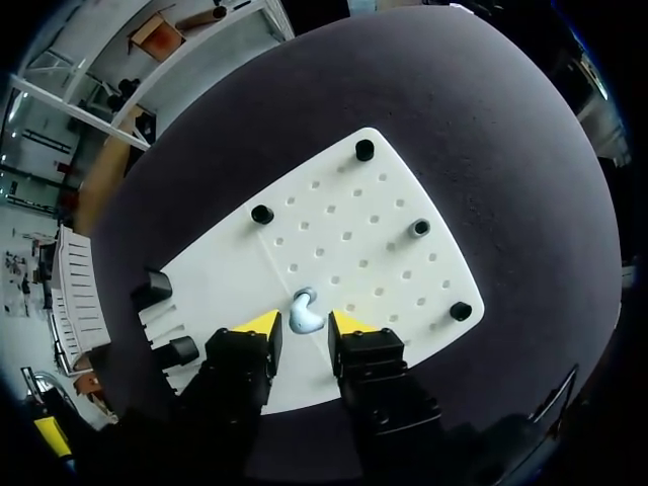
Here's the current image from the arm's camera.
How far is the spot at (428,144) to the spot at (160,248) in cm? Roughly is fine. 26cm.
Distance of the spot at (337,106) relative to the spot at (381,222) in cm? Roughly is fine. 10cm.
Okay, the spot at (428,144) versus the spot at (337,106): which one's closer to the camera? The spot at (428,144).
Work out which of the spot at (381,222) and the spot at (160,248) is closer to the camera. The spot at (381,222).
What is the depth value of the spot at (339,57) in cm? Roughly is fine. 16cm.
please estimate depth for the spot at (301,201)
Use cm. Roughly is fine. 14cm.
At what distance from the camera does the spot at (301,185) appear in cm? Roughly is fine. 14cm.
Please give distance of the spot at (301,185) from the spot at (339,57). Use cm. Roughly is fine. 15cm.
